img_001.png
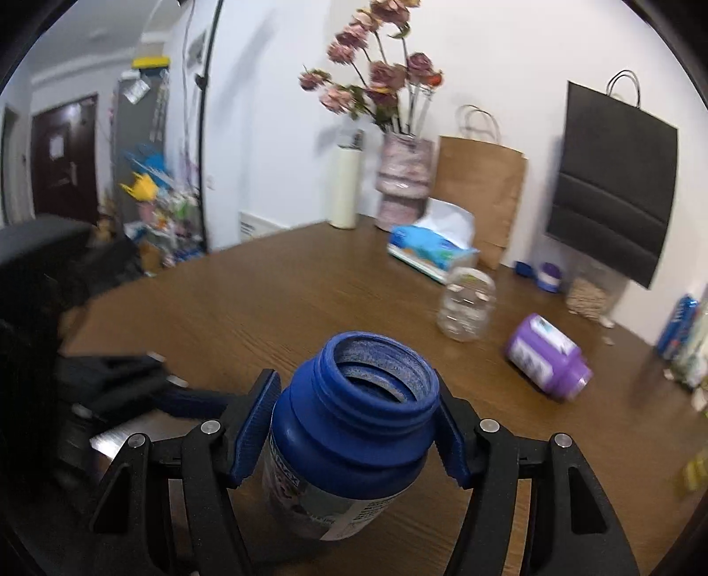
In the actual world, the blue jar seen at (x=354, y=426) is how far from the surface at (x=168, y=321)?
~0.298 meters
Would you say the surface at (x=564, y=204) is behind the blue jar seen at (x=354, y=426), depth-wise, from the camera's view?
Yes
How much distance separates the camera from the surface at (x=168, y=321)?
~0.273 meters
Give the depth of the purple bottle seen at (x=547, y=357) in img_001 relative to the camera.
~0.222 meters
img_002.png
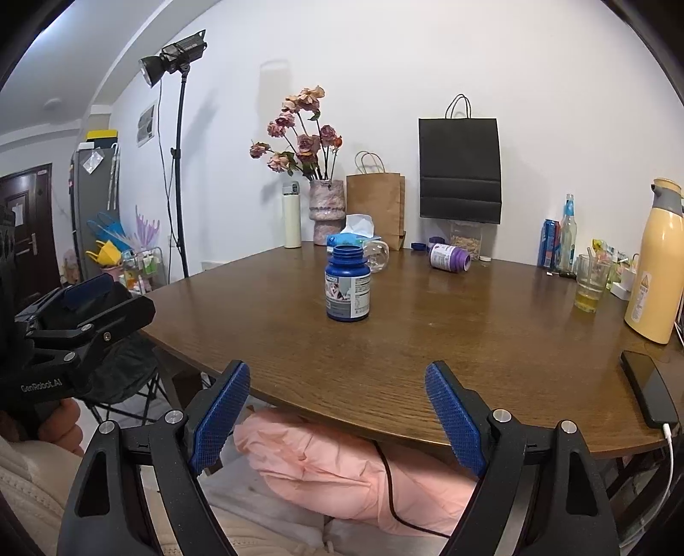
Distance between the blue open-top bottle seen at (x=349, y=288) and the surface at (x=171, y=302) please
~0.349 meters
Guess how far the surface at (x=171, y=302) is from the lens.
~0.433 meters
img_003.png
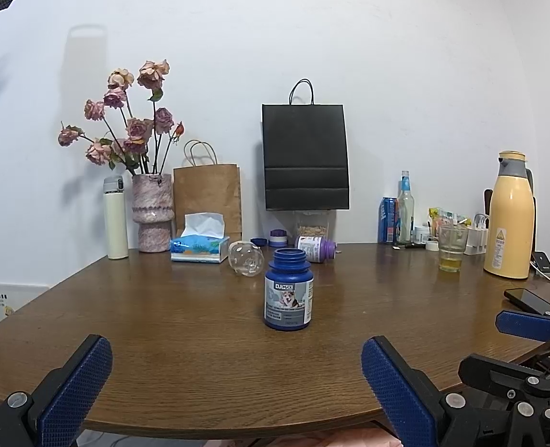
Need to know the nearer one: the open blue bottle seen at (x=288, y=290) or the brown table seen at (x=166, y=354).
The brown table
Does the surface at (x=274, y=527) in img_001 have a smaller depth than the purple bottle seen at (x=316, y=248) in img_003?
Yes
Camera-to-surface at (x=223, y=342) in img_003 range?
~0.326 meters
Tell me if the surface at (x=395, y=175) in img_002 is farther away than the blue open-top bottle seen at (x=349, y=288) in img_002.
Yes
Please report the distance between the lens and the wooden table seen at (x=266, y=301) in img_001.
~0.332 meters
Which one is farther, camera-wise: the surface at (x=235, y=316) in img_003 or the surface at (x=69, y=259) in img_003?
The surface at (x=69, y=259) in img_003
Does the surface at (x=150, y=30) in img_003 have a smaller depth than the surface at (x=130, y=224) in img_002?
Yes
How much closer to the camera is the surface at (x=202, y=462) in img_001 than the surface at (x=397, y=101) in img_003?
0.949 meters
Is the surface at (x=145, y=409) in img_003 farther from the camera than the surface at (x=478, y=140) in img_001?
No
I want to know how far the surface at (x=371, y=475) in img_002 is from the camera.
~0.215 meters
